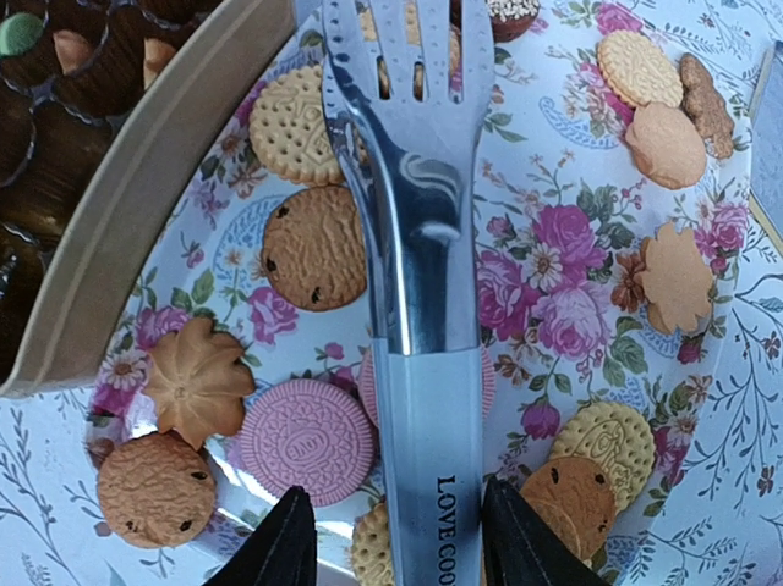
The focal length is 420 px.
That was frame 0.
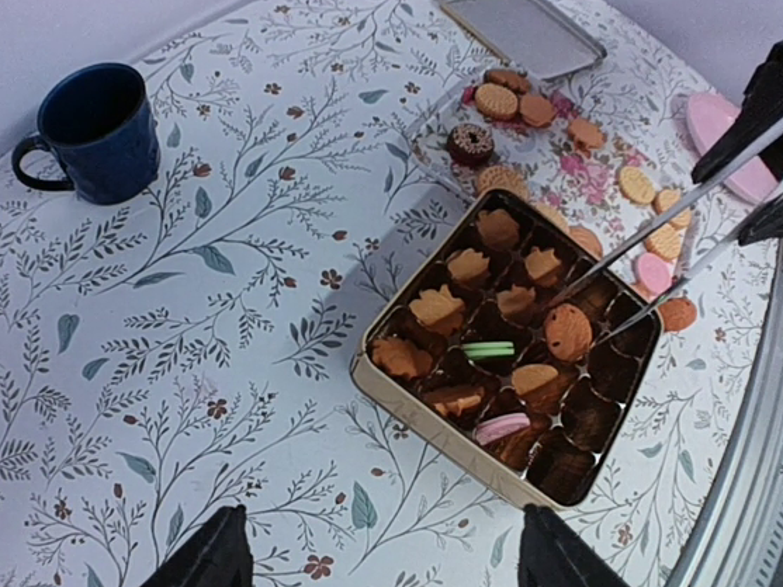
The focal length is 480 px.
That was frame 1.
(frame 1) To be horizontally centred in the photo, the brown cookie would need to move left.
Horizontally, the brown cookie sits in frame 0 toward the left.
